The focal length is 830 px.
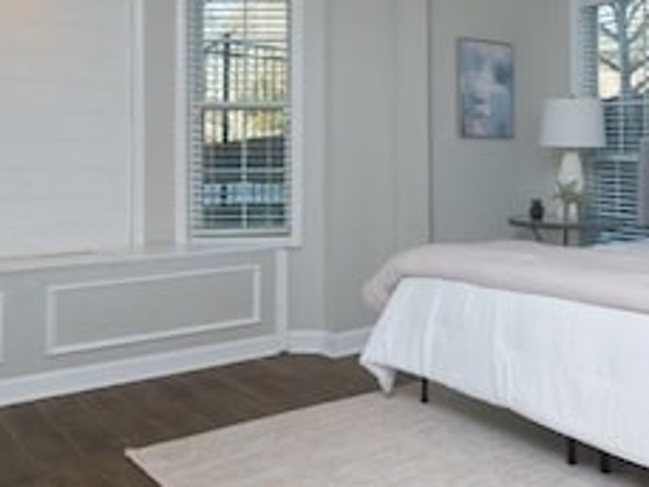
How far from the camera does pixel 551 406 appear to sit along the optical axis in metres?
2.85

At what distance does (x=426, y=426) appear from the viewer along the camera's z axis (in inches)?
137

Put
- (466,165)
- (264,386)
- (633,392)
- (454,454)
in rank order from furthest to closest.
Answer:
(466,165) → (264,386) → (454,454) → (633,392)

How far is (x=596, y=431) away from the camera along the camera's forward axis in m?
2.66

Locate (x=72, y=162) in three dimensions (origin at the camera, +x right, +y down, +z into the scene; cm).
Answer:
(-127, -44, 466)

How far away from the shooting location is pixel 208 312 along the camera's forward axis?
15.3ft

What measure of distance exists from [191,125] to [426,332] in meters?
2.07

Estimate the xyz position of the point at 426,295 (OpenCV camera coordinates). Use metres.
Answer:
(0.45, 0.22, 3.56)

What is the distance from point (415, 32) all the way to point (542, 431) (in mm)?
2526

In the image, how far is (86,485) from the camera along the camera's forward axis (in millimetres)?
3156

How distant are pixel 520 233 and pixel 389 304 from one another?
2004 mm

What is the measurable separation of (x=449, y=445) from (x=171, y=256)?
194 centimetres

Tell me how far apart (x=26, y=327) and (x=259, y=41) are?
192 cm

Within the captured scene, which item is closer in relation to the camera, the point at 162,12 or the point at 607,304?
the point at 607,304

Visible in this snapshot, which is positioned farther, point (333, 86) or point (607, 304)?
point (333, 86)

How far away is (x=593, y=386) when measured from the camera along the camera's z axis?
2674mm

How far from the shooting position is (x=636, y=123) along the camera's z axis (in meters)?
4.92

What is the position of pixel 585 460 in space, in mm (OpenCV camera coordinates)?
(966, 795, 3019)

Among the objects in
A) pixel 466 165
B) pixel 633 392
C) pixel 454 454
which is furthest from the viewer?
pixel 466 165

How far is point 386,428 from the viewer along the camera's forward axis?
3482 mm

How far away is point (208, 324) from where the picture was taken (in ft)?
15.3

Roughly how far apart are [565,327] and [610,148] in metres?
2.71

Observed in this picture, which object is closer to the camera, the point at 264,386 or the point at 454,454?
the point at 454,454
